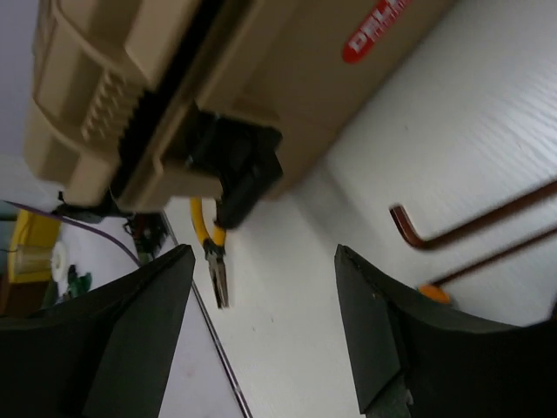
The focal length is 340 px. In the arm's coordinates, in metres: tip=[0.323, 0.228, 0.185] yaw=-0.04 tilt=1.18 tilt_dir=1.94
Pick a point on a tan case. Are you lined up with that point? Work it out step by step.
Tan case: pixel (267, 67)
Going straight down, the gripper lands at: (419, 255)
Offset right in the image ≈ -0.041 m
Offset up in the image ≈ 0.121 m
Image right, in the arm's axes = (cos(yaw), sin(yaw)) = (cos(-0.04), sin(-0.04)) = (0.999, -0.040)
Image up, in the arm's axes = (-sin(yaw), cos(yaw)) = (0.040, 0.999)
Move = offset right · image right + offset up · image up = -0.041 · (0.999, -0.040) + 0.121 · (0.040, 0.999) = (-0.036, 0.123) m
Target = tip + move = (0.323, 0.228) + (-0.036, 0.123) = (0.287, 0.351) m
Length of the move = √((-0.036)² + 0.123²) = 0.128 m
Lined up (within 0.02 m)? 0.128 ≥ 0.02, so no
